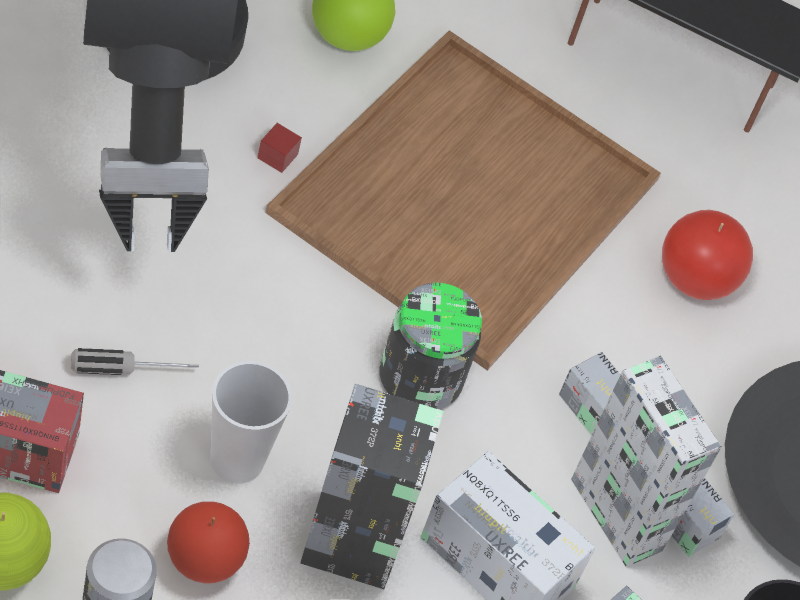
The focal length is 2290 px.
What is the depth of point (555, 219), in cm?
217.0
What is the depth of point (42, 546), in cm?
182.8
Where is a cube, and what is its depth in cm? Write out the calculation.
Pixel: (279, 147)
Endpoints: (269, 164), (290, 130)
Size in pixels = sqrt((290 - 269)^2 + (164 - 130)^2) = 40 px
True size: about 3.7 cm
Depth = focal length * true size / size in pixels = 2290 * 3.7 / 40 = 211.8 cm
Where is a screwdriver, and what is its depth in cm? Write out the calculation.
Pixel: (110, 362)
Endpoints: (71, 360), (198, 366)
Size in pixels = sqrt((198 - 71)^2 + (366 - 360)^2) = 127 px
True size: about 11.0 cm
Depth = focal length * true size / size in pixels = 2290 * 11.0 / 127 = 198.3 cm
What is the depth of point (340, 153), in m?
2.170
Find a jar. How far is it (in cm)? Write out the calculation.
Pixel: (431, 345)
Endpoints: (390, 330), (474, 356)
Size in pixels = sqrt((474 - 390)^2 + (356 - 330)^2) = 88 px
True size: about 7.6 cm
Depth = focal length * true size / size in pixels = 2290 * 7.6 / 88 = 197.8 cm
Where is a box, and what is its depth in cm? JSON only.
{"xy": [644, 460], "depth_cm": 188.3}
